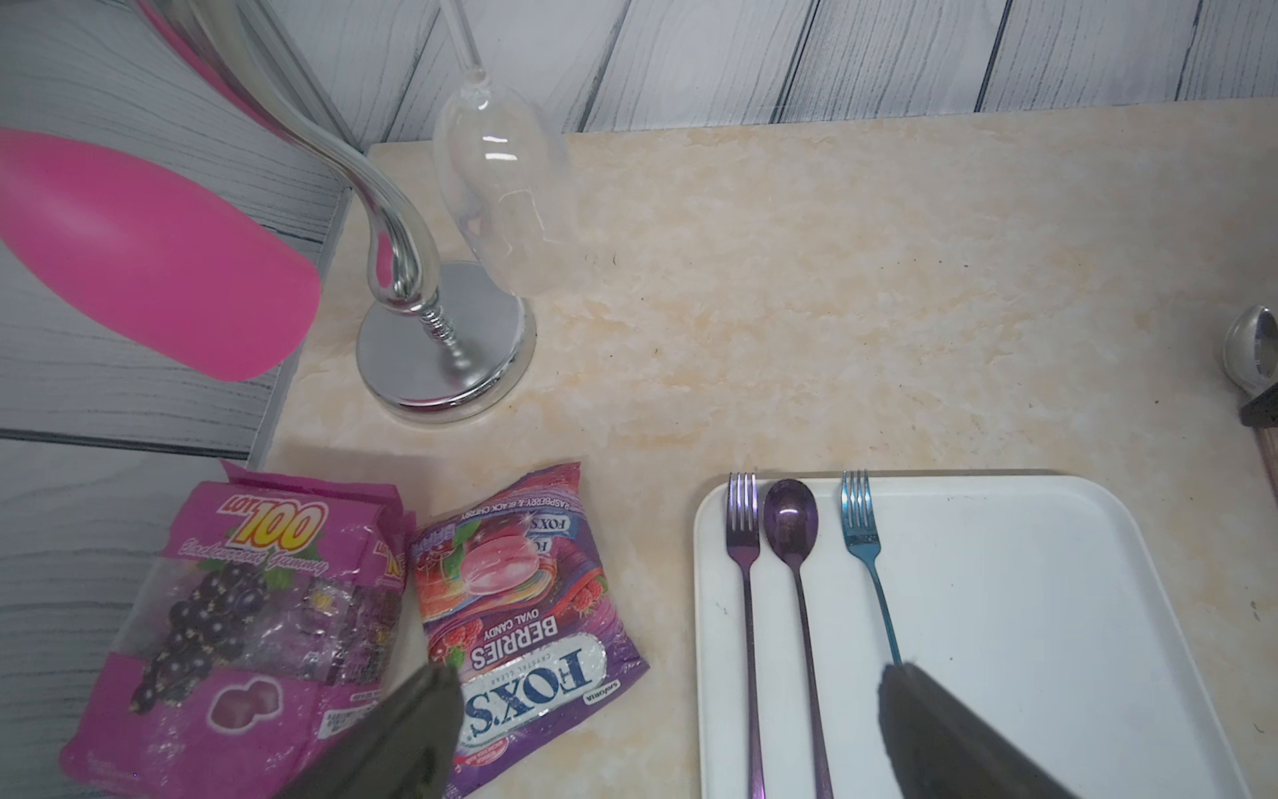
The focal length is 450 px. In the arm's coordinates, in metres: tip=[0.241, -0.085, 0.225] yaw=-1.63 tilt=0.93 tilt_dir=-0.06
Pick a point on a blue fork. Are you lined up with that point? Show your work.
Blue fork: pixel (861, 546)
Going straight down, the gripper lands at: (652, 662)
Offset right in the image ≈ 0.143 m
Offset up in the image ≈ 0.066 m
Image right, in the arm's axes = (cos(yaw), sin(yaw)) = (cos(-1.63), sin(-1.63)) = (-0.059, -0.998)
Image up, in the arm's axes = (-sin(yaw), cos(yaw)) = (0.998, -0.059)
Move = offset right × image right + offset up × image up = 0.143 × (-0.059, -0.998) + 0.066 × (0.998, -0.059) = (0.057, -0.147) m
New position = tip + move = (0.241, -0.085) + (0.057, -0.147) = (0.298, -0.232) m
Distance to move = √(0.057² + (-0.147)²) = 0.158 m
Lined up (within 0.02 m)? 0.158 ≥ 0.02, so no
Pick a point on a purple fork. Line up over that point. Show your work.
Purple fork: pixel (743, 546)
Going straight down, the gripper lands at: (652, 662)
Offset right in the image ≈ 0.063 m
Offset up in the image ≈ 0.067 m
Image right, in the arm's axes = (cos(yaw), sin(yaw)) = (cos(-1.63), sin(-1.63)) = (-0.059, -0.998)
Image up, in the arm's axes = (-sin(yaw), cos(yaw)) = (0.998, -0.059)
Move = offset right × image right + offset up × image up = 0.063 × (-0.059, -0.998) + 0.067 × (0.998, -0.059) = (0.063, -0.067) m
New position = tip + move = (0.241, -0.085) + (0.063, -0.067) = (0.304, -0.152) m
Distance to move = √(0.063² + (-0.067)²) = 0.092 m
Lined up before the move (within 0.02 m)? 0.092 ≥ 0.02, so no
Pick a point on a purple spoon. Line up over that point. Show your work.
Purple spoon: pixel (791, 525)
Going straight down, the gripper lands at: (652, 662)
Offset right in the image ≈ 0.095 m
Offset up in the image ≈ 0.078 m
Image right, in the arm's axes = (cos(yaw), sin(yaw)) = (cos(-1.63), sin(-1.63)) = (-0.059, -0.998)
Image up, in the arm's axes = (-sin(yaw), cos(yaw)) = (0.998, -0.059)
Move = offset right × image right + offset up × image up = 0.095 × (-0.059, -0.998) + 0.078 × (0.998, -0.059) = (0.072, -0.099) m
New position = tip + move = (0.241, -0.085) + (0.072, -0.099) = (0.313, -0.184) m
Distance to move = √(0.072² + (-0.099)²) = 0.122 m
Lined up before the move (within 0.02 m)? 0.122 ≥ 0.02, so no
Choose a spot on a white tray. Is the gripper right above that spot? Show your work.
White tray: pixel (1038, 622)
Going straight down, the gripper lands at: (652, 662)
Offset right in the image ≈ 0.251 m
Offset up in the image ≈ 0.021 m
Image right, in the arm's axes = (cos(yaw), sin(yaw)) = (cos(-1.63), sin(-1.63)) = (-0.059, -0.998)
Image up, in the arm's axes = (-sin(yaw), cos(yaw)) = (0.998, -0.059)
Move = offset right × image right + offset up × image up = 0.251 × (-0.059, -0.998) + 0.021 × (0.998, -0.059) = (0.006, -0.252) m
New position = tip + move = (0.241, -0.085) + (0.006, -0.252) = (0.247, -0.337) m
Distance to move = √(0.006² + (-0.252)²) = 0.252 m
Lined up (within 0.02 m)? 0.252 ≥ 0.02, so no
